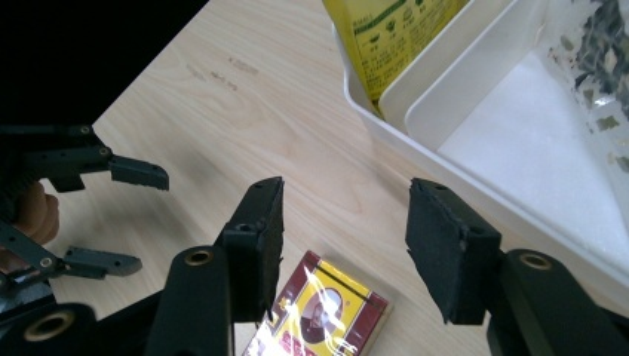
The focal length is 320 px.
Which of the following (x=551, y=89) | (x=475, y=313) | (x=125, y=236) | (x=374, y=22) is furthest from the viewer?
(x=125, y=236)

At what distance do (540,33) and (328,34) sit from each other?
0.174m

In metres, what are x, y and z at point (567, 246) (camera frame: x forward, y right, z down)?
(0.135, 0.107, 0.029)

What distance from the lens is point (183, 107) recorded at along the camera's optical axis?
34.8cm

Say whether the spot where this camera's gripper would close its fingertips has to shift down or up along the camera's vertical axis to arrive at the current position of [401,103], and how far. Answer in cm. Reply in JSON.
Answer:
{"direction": "up", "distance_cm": 5.5}

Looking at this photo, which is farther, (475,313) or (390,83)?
(390,83)

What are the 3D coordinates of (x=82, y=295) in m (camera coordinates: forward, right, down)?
(0.289, -0.210, 0.106)

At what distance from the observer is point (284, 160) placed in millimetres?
271

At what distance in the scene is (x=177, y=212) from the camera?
29.1 centimetres

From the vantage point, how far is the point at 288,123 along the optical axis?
28.5cm

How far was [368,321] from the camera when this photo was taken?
175 mm

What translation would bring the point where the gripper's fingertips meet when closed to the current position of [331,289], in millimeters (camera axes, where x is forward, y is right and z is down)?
(77, 1, 57)

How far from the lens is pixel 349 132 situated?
0.844 feet

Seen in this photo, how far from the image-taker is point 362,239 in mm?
219

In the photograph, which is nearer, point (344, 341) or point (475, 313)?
point (475, 313)

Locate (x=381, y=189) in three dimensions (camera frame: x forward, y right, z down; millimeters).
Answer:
(229, 48, 7)

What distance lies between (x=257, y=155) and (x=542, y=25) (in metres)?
0.226

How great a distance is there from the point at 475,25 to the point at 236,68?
0.763ft

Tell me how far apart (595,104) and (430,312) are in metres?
0.147

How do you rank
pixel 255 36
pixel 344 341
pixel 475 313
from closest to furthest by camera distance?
1. pixel 475 313
2. pixel 344 341
3. pixel 255 36

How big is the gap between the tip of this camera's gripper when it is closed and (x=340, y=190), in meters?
0.128

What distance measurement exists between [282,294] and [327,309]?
30mm

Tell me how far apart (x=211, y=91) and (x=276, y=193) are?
0.286 meters

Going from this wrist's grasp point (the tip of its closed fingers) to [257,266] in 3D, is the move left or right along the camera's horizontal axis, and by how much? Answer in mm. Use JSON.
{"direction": "left", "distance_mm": 22}

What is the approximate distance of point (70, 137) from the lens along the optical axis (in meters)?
0.225

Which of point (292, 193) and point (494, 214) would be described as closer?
point (494, 214)

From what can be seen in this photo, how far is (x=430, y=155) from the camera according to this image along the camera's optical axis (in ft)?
0.561
